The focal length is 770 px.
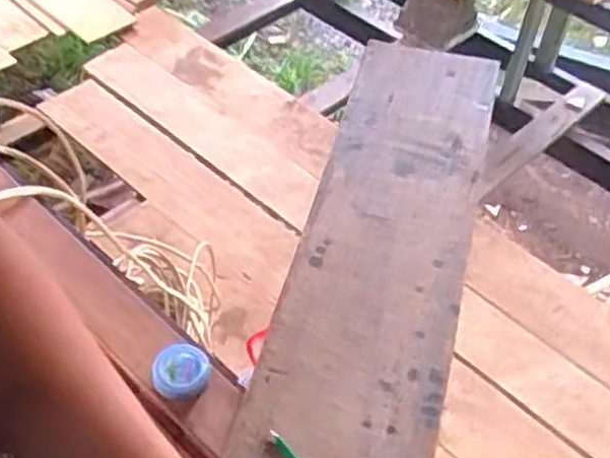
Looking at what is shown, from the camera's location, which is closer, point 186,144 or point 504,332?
point 504,332

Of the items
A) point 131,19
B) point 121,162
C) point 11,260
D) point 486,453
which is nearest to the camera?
point 11,260

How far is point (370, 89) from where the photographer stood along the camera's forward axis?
1.068 m

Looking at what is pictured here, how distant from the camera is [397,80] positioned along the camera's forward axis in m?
1.077

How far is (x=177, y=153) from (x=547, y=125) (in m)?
1.017

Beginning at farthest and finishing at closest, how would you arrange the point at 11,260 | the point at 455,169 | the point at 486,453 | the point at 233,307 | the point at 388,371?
the point at 233,307, the point at 486,453, the point at 455,169, the point at 388,371, the point at 11,260

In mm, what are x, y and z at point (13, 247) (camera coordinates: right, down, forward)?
(-166, 10, 428)

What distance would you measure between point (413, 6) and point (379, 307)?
172.1 cm

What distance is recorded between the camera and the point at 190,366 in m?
0.753

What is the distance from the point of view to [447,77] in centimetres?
108.2

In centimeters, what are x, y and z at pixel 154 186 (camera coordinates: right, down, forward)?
(-37.5, -10.5, 190.7)

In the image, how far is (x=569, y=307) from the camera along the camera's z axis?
1.780 meters

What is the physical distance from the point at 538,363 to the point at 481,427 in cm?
19.2

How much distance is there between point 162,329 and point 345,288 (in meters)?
0.197

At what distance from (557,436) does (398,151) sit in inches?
34.17

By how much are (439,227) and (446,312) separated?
110 mm

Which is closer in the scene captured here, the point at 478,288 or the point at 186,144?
the point at 478,288

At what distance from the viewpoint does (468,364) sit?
1.617 m

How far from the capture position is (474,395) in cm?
158.1

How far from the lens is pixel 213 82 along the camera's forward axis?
2174 millimetres

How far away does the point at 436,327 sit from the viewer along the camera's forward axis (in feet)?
2.624

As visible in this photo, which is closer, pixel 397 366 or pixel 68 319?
pixel 68 319

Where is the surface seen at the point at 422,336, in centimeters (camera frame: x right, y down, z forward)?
(11.8, 10.9, 77.4)
